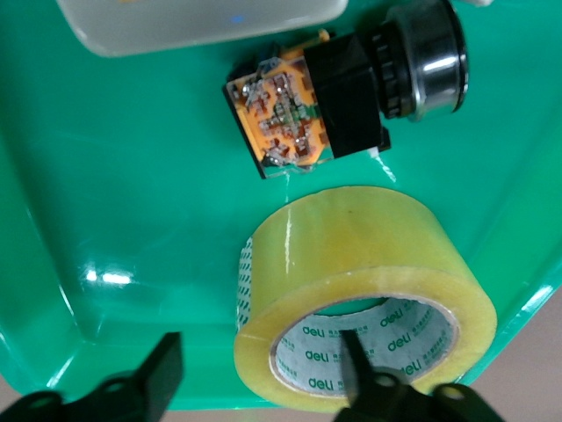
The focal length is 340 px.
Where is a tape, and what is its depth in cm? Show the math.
Pixel: (357, 258)
Endpoints: (238, 320), (469, 271)
Size in pixels = √((469 - 238)² + (320 - 271)²) = 236 px
Real size ≈ 9.2 cm
Depth = focal length × real size / size in pixels = 340 × 9.2 / 236 = 13.3 cm
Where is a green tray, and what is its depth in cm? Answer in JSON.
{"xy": [132, 185], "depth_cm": 14.0}
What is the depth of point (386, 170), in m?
0.145
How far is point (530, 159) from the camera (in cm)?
14.5
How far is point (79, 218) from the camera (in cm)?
14.8
